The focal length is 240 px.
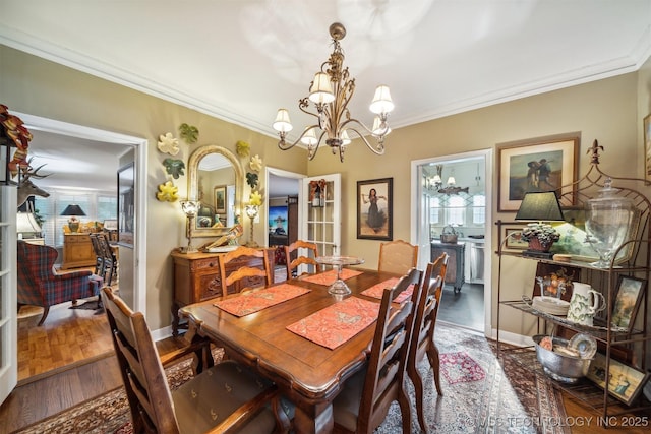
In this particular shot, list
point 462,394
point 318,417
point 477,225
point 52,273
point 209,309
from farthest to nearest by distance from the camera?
point 477,225 → point 52,273 → point 462,394 → point 209,309 → point 318,417

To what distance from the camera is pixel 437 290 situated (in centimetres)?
164

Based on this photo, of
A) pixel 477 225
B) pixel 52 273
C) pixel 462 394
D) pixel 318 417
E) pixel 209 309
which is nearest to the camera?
pixel 318 417

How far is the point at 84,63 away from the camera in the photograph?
6.81ft

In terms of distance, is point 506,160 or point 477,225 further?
point 477,225

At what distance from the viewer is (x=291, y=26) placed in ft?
5.71

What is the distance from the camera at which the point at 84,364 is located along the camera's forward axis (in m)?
2.17

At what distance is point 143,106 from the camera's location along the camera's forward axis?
8.08ft

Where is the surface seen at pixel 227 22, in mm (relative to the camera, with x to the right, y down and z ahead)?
(-700, -1386, 1735)

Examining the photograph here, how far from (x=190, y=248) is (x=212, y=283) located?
45 centimetres

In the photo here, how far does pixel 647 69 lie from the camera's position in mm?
1912

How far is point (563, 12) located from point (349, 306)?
2.41m

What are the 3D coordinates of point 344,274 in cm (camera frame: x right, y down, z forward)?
(18, 55, 229)

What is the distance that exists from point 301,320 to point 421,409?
93cm

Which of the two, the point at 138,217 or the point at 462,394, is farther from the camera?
the point at 138,217

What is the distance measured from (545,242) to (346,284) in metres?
1.76

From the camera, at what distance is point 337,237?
3754 millimetres

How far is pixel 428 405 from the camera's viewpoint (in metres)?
1.71

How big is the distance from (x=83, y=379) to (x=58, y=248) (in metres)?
7.37

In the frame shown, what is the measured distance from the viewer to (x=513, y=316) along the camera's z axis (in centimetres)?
258

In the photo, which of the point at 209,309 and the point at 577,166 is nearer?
the point at 209,309

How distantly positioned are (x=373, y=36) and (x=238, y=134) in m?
2.13

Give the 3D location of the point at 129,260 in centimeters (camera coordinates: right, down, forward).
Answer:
(-239, 53, 297)
